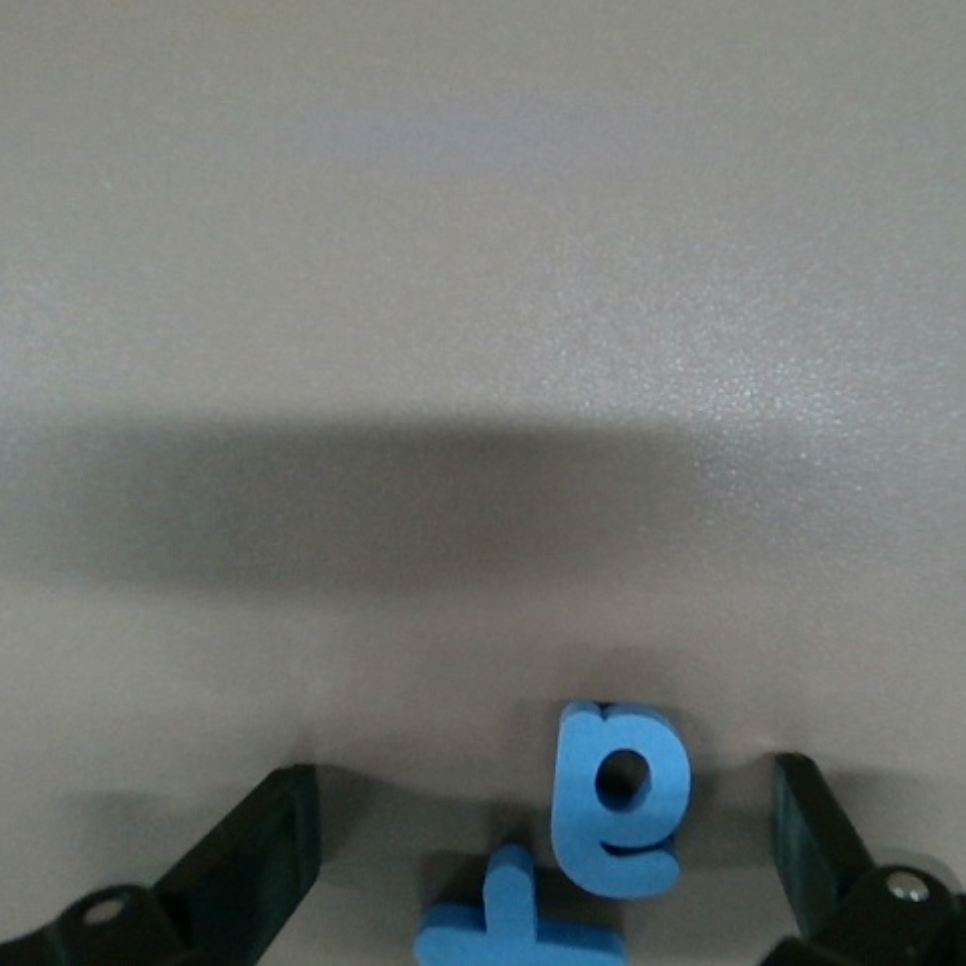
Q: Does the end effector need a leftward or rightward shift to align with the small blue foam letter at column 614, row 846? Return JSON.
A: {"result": "right"}
